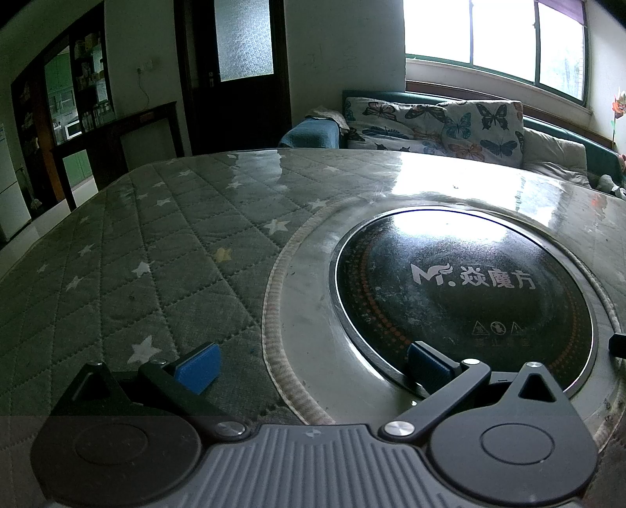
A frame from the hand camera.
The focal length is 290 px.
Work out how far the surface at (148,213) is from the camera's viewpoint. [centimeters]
32.8
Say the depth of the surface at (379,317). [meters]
0.186
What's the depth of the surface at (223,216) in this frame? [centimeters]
29.9
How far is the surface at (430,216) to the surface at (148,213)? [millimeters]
341
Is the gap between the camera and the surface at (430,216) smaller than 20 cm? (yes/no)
no
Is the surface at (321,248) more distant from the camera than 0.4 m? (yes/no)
no
